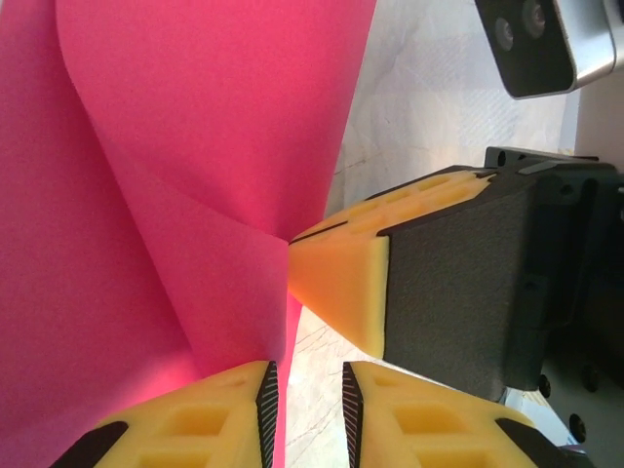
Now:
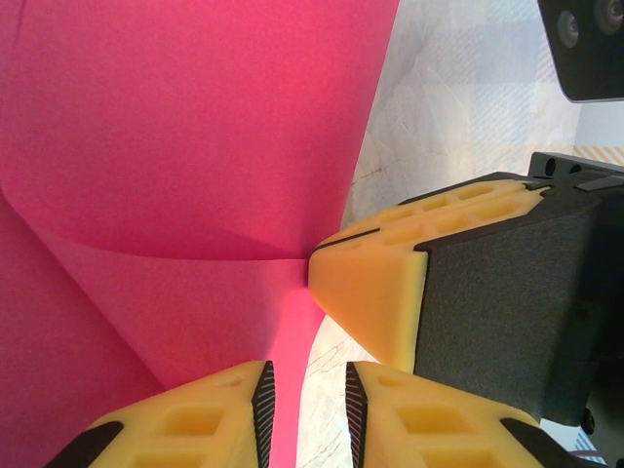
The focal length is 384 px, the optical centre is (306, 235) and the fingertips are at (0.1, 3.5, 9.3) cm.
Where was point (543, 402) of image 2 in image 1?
[503, 369]
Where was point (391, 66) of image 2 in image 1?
[372, 65]
